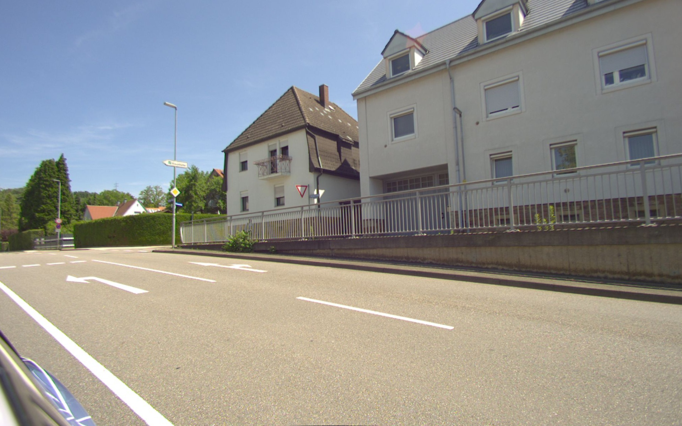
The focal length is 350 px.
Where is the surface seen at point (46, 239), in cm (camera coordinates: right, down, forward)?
(-3769, 351, 4613)

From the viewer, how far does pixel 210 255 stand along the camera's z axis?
51.1 ft

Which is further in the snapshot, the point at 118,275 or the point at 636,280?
the point at 118,275

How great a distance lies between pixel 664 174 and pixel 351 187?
625 inches

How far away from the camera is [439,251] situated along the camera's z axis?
968 cm

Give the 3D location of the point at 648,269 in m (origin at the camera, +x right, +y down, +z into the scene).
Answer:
(6.03, 1.08, 6.83)

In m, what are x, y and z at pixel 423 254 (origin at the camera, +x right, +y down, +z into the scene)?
(2.47, 1.16, 9.94)

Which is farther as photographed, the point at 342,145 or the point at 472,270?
the point at 342,145

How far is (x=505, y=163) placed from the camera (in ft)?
48.5

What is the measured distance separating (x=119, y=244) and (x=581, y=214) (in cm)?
3476

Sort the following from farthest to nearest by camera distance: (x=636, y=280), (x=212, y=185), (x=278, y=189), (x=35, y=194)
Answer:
(x=35, y=194) > (x=212, y=185) > (x=278, y=189) > (x=636, y=280)

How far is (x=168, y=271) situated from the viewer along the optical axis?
10719 mm

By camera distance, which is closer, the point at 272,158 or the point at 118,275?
the point at 118,275

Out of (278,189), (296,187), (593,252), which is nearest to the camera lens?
(593,252)

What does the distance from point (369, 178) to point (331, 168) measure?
13.5 feet

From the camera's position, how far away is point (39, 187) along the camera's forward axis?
5461 cm

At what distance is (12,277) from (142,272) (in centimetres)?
365

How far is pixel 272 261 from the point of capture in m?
12.7

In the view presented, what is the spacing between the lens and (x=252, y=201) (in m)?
24.6

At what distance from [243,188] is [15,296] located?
18.2 m

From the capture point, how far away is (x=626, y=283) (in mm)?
6795

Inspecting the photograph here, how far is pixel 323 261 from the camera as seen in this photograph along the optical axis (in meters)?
11.5

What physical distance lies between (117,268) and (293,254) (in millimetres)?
5949
